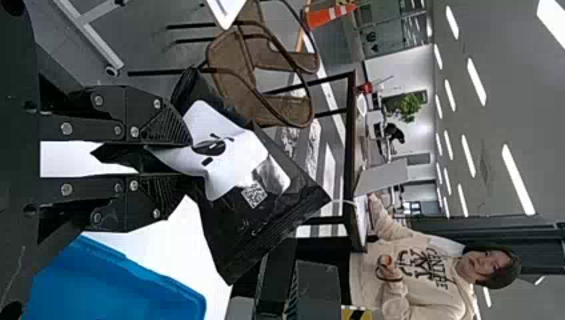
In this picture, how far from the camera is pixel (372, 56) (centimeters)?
925.8 cm
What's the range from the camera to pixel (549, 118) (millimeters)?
3301 mm
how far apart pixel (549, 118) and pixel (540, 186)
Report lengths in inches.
39.1 in
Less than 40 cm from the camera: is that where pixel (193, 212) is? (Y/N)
N
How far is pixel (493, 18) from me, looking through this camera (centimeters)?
452.0 cm
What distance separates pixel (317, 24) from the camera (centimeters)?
445.1 cm
